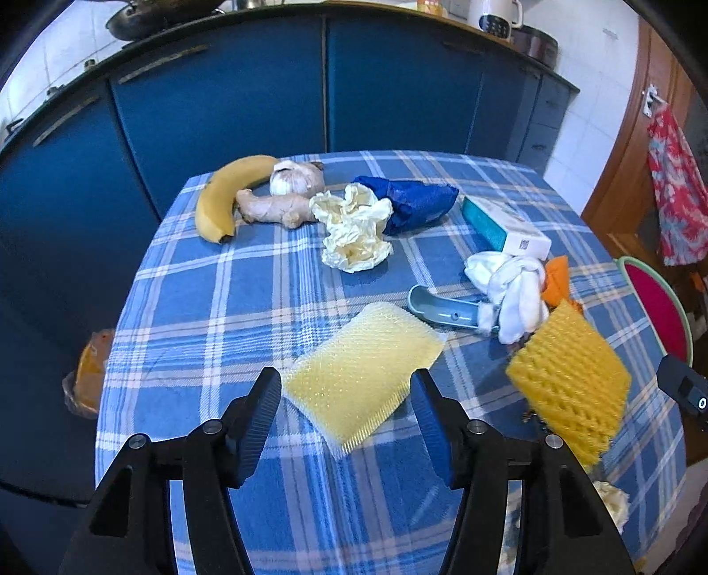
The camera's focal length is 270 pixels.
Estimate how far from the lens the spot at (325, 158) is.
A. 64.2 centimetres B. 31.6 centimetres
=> B
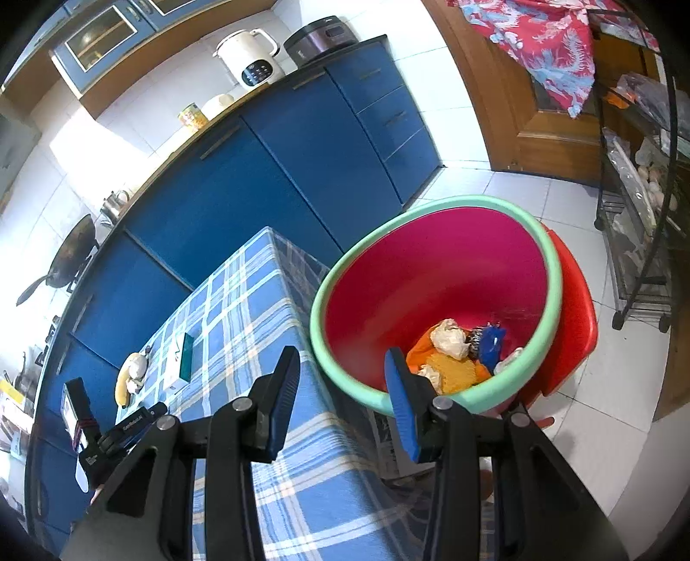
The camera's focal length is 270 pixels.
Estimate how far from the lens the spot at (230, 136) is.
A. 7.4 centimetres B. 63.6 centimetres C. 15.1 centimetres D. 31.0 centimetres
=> B
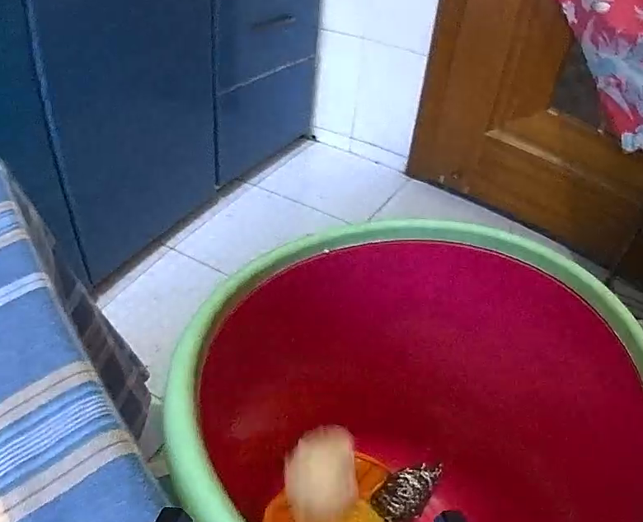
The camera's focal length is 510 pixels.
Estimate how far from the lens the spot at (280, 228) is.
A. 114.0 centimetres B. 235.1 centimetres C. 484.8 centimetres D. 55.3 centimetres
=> A
